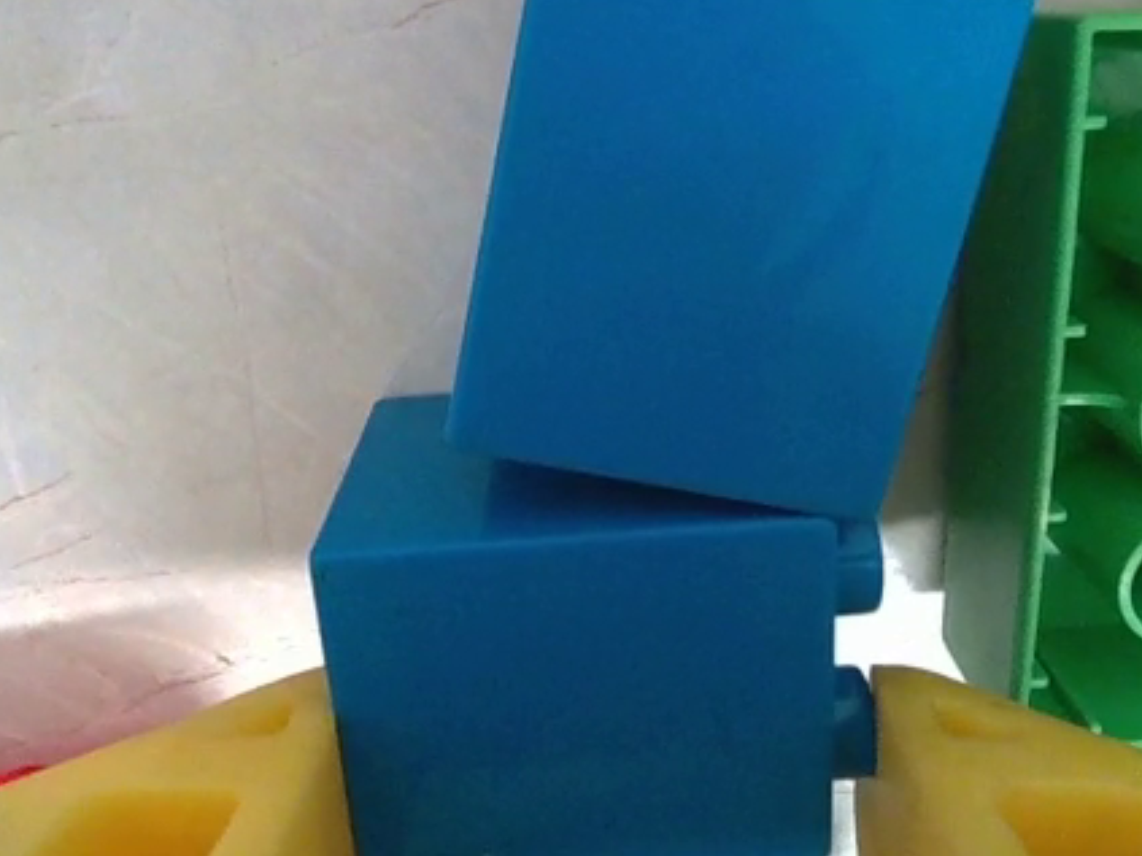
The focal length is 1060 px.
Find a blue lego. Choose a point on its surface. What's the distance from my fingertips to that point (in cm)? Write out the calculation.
Where the fingertips would meet: pixel (617, 731), depth ≈ 9.3 cm
Blue lego: pixel (751, 112), depth ≈ 6.7 cm
Forward = object depth − fingertip depth = 6.7 − 9.3 = -2.6 cm
Right of the fingertips ≈ 0.8 cm
Down from the fingertips ≈ -4.9 cm
Distance = √(forward² + right² + down²) = √((-2.6)² + 0.8² + (-4.9)²) = 5.6 cm
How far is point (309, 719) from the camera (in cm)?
7.9
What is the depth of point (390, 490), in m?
0.086
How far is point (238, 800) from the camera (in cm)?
6.8
